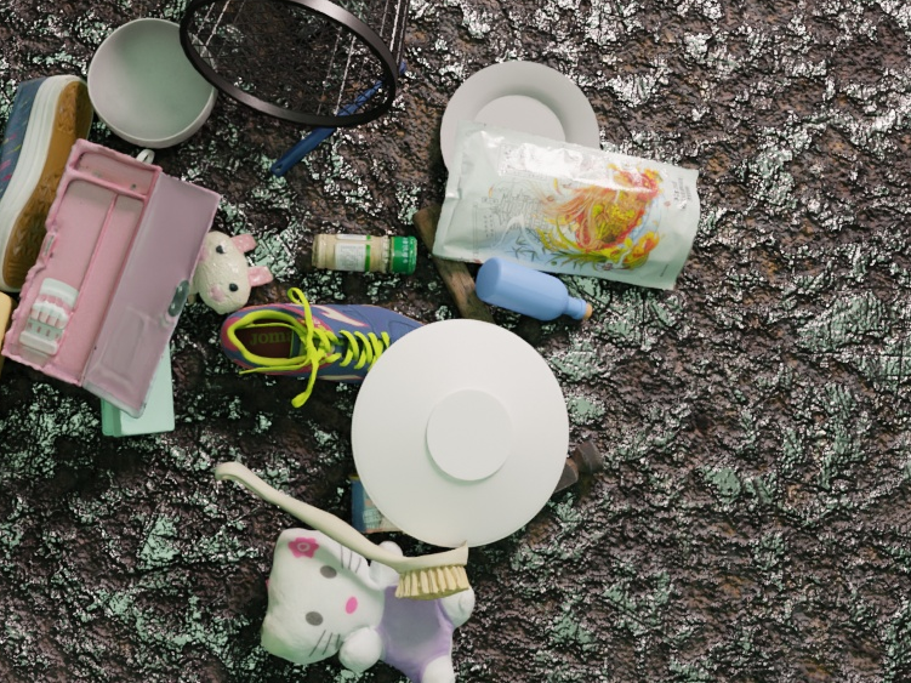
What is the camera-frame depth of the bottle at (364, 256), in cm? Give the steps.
Opposite edges: (312, 251), (416, 255)
Physical size across the view ~ 11.1 cm
Apparent size = sqrt((416 - 312)**2 + (255 - 251)**2) = 104 px
Focal length ~ 1110 px
Distance = focal length * physical size / apparent size = 1110 * 11.1 / 104 = 118.5 cm
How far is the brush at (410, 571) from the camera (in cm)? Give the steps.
Opposite edges: (216, 477), (464, 568)
Physical size across the view ~ 25.7 cm
Apparent size = sqrt((464 - 216)**2 + (568 - 477)**2) = 264 px
Distance = focal length * physical size / apparent size = 1110 * 25.7 / 264 = 108.1 cm
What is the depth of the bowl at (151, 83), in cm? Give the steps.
Opposite edges: (114, 29), (180, 143)
Physical size across the view ~ 13.9 cm
Apparent size = sqrt((180 - 114)**2 + (143 - 29)**2) = 132 px
Distance = focal length * physical size / apparent size = 1110 * 13.9 / 132 = 116.9 cm
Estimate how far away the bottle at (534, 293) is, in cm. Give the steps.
Opposite edges: (477, 275), (592, 313)
Physical size across the view ~ 12.7 cm
Apparent size = sqrt((592 - 477)**2 + (313 - 275)**2) = 121 px
Distance = focal length * physical size / apparent size = 1110 * 12.7 / 121 = 116.5 cm
